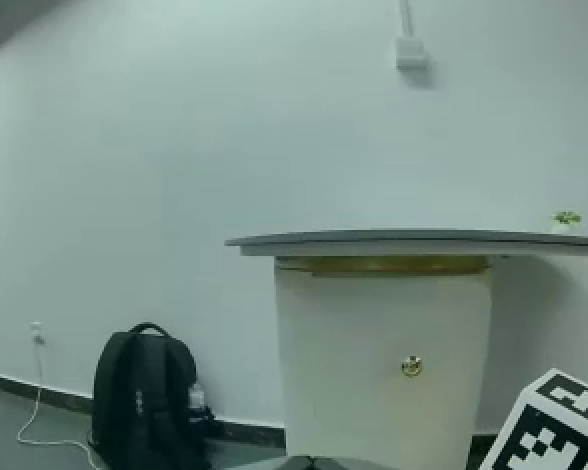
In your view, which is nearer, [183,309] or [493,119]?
[493,119]

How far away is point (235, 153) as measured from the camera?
39.88 inches

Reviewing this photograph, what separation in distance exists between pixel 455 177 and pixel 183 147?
35.37 inches

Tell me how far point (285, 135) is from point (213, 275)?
20.33 inches

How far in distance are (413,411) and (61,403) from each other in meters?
1.752

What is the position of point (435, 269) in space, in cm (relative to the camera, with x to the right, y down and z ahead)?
(17.6, 3.8, 35.3)

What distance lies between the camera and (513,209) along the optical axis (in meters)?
0.809

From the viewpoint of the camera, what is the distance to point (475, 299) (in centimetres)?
36.6

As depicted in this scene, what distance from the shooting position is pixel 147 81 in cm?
111.0

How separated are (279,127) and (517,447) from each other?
0.995 m

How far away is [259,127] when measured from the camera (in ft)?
3.273

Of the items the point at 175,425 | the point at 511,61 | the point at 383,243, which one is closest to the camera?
the point at 383,243

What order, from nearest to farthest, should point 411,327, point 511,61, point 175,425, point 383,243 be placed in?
point 383,243 → point 411,327 → point 175,425 → point 511,61

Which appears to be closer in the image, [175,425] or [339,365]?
[339,365]

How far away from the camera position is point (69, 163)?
1.199m

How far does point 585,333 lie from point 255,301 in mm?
1129

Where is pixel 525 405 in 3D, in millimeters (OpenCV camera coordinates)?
(149, 102, 141)

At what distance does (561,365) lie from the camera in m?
0.721

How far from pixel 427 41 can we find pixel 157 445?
1.546 meters

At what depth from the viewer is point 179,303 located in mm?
1042

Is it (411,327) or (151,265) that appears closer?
(411,327)

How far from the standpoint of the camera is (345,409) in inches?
14.62

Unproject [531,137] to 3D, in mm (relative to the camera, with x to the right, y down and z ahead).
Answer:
(725, -345, 802)
